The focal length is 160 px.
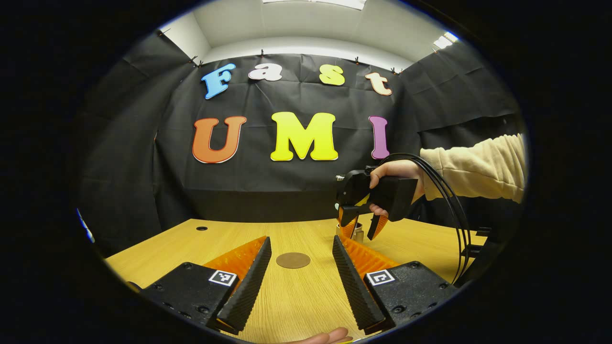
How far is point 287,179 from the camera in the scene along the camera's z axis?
2.293 ft

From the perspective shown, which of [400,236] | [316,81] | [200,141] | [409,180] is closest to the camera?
[409,180]

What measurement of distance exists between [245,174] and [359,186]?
0.52m

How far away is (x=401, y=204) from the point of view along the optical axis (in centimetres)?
21.2

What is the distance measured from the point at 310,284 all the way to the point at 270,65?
1.24m

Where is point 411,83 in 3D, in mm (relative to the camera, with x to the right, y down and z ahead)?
(878, -854, 773)

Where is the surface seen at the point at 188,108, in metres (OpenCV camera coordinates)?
(-0.645, -0.433, 0.593)

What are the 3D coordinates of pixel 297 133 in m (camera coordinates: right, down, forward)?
(-0.027, -0.242, 0.730)

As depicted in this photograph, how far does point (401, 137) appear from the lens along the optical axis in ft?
2.63

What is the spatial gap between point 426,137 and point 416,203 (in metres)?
0.48

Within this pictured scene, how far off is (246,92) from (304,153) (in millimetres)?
529

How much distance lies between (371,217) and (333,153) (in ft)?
1.38

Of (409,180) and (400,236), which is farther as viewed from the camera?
(400,236)

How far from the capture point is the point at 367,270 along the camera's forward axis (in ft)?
0.27

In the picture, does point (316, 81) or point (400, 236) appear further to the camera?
point (316, 81)

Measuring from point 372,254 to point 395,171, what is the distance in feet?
0.69

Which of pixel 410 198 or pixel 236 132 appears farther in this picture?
pixel 236 132

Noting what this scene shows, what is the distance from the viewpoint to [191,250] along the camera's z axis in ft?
0.98

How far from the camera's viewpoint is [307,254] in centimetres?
37.3

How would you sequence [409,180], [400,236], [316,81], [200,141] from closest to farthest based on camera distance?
[409,180]
[400,236]
[200,141]
[316,81]

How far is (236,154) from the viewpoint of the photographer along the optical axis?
0.66m

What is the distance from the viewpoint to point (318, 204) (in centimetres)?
72.7

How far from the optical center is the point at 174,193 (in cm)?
54.1
